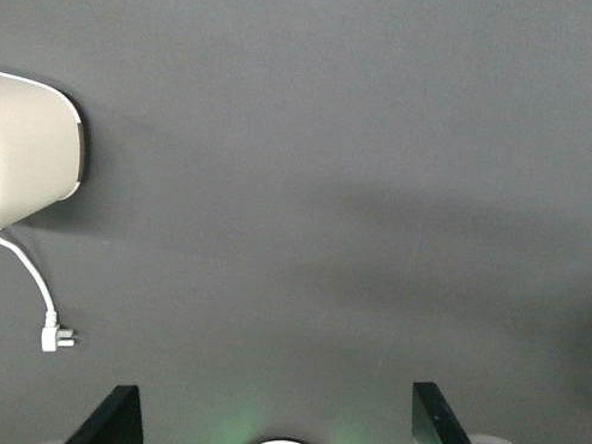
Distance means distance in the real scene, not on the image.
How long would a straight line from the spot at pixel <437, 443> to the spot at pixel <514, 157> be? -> ~18.1 inches
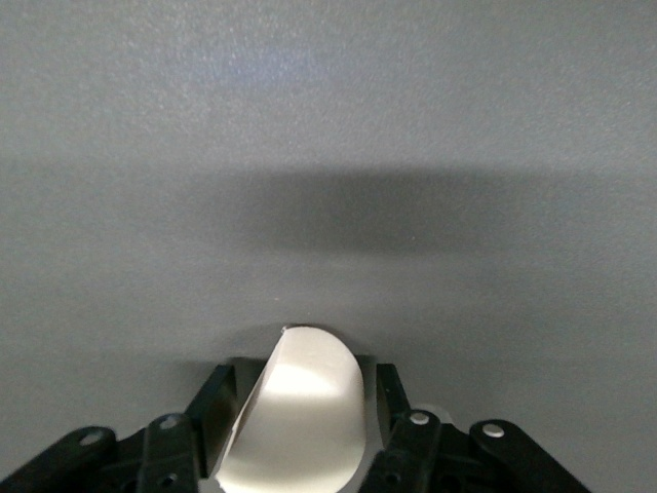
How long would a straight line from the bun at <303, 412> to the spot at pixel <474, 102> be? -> ~4.7 inches
